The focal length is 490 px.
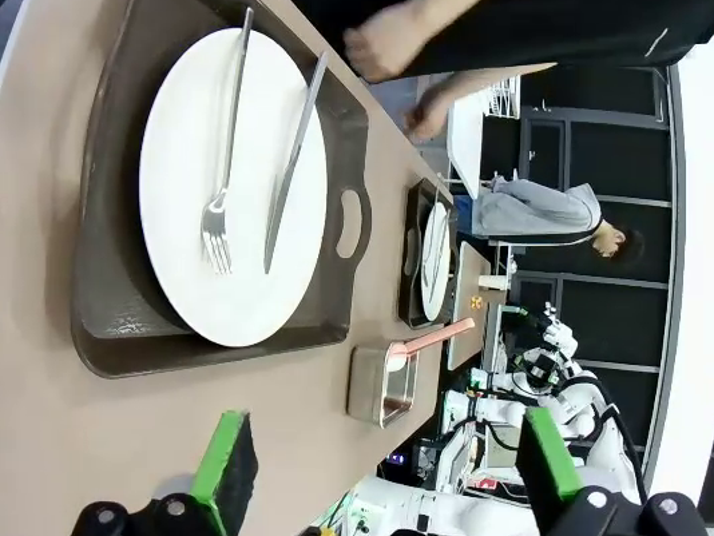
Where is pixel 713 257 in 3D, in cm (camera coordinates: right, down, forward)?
(302.0, -12.1, 335.3)

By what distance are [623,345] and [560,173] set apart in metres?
1.71

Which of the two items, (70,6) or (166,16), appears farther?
(166,16)

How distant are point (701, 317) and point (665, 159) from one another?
4.967 ft

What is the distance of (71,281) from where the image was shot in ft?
0.79

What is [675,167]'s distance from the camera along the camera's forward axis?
11.989 ft

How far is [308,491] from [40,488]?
395 millimetres

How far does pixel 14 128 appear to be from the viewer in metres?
0.21

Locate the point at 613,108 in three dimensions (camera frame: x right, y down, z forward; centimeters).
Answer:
(246.6, -157.6, 410.3)

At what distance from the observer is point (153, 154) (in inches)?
11.11

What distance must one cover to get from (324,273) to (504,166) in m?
4.33

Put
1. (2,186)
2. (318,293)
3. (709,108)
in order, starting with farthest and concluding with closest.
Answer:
(709,108) → (318,293) → (2,186)

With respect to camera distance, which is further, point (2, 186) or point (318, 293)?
point (318, 293)

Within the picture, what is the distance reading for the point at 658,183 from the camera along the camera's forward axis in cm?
384.6

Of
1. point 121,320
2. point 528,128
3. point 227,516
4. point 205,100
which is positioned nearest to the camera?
point 227,516

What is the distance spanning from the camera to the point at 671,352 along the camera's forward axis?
11.582ft

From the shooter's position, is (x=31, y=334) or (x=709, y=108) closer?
(x=31, y=334)

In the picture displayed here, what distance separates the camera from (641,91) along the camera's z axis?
3.98 m

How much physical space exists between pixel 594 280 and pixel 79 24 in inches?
174.53

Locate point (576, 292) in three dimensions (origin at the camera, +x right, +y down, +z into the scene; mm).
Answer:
(1987, 207, 4087)

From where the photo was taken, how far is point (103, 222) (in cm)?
27.5

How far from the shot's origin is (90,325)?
26.8 centimetres

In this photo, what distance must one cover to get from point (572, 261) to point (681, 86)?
198.9 centimetres
